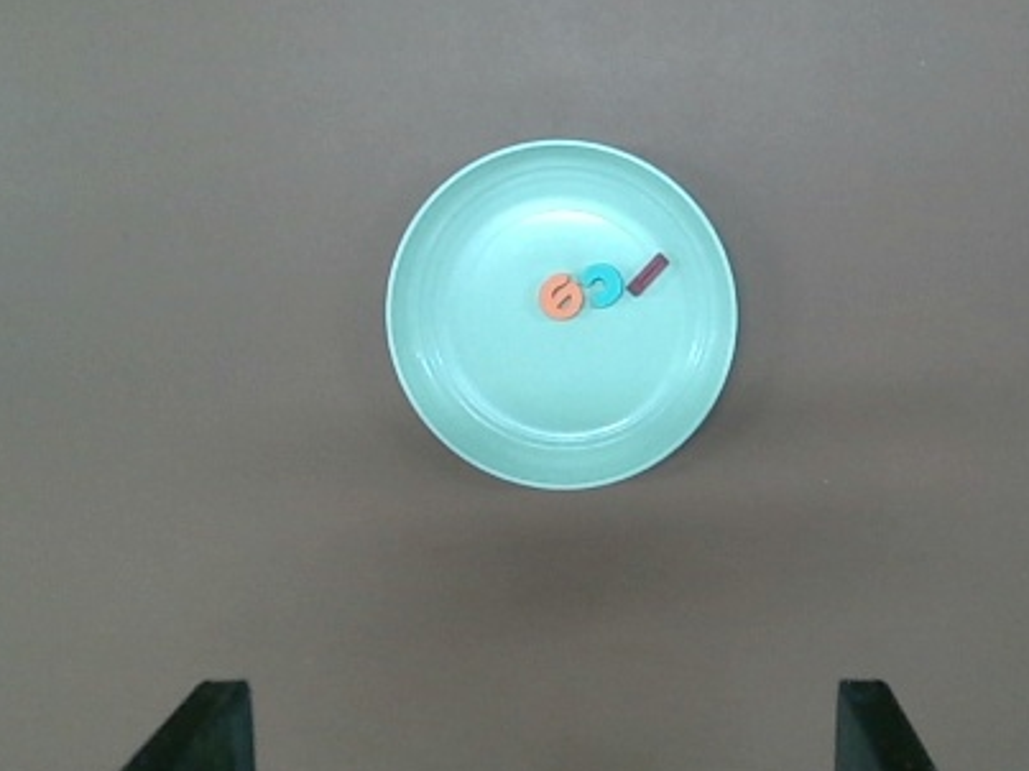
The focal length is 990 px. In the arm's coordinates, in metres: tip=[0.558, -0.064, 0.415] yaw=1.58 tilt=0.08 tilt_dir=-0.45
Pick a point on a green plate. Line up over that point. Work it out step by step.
Green plate: pixel (570, 404)
Where the gripper would land: (617, 324)
Gap right in the picture ~ -0.028 m
Gap up in the picture ~ -0.047 m
Picture right, in the arm's axes = (cos(yaw), sin(yaw)) = (cos(1.58), sin(1.58)) = (-0.009, 1.000)
Picture up, in the arm's axes = (-sin(yaw), cos(yaw)) = (-1.000, -0.009)
Move = gap right * picture right + gap up * picture up = -0.028 * (-0.009, 1.000) + (-0.047) * (-1.000, -0.009) = (0.047, -0.028) m
New position = tip + move = (0.558, -0.064) + (0.047, -0.028) = (0.605, -0.092) m
Distance to move = sqrt(0.047**2 + (-0.028)**2) = 0.055 m
Lined up to begin with (within 0.02 m)? 0.055 >= 0.02, so no
